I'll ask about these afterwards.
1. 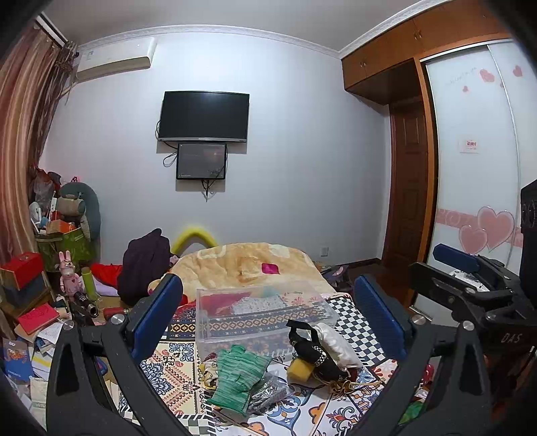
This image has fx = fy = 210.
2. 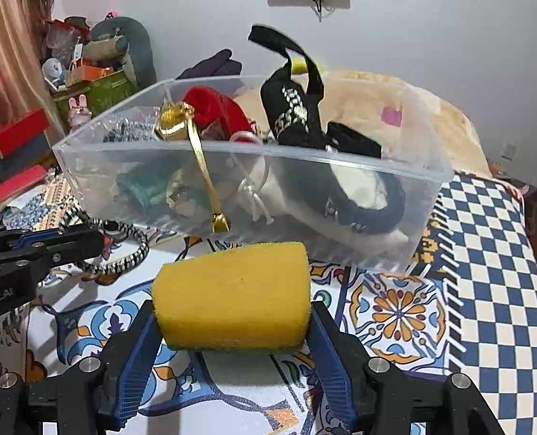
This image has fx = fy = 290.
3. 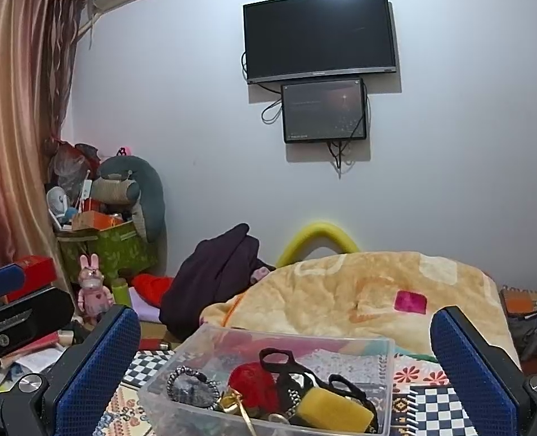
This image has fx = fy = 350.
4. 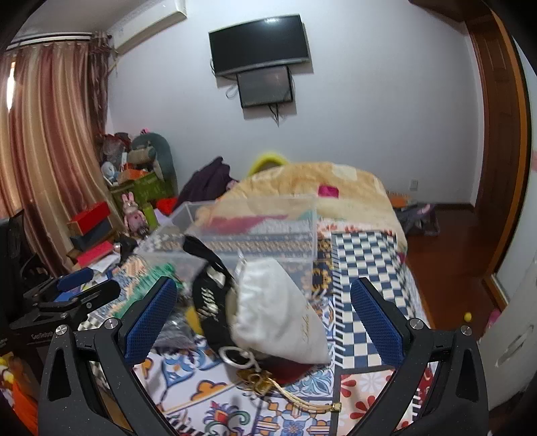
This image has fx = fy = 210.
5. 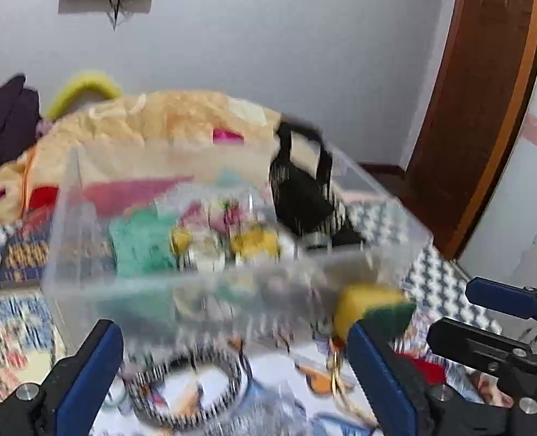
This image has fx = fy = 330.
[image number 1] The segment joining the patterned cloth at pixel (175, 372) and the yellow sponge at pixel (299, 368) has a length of 0.7 ft.
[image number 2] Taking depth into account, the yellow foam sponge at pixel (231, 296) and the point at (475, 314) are 0.5 ft apart.
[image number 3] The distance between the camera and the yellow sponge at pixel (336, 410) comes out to 0.9 ft.
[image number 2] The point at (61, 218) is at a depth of 0.8 ft.
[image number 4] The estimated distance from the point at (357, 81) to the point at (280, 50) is 2.1 ft.
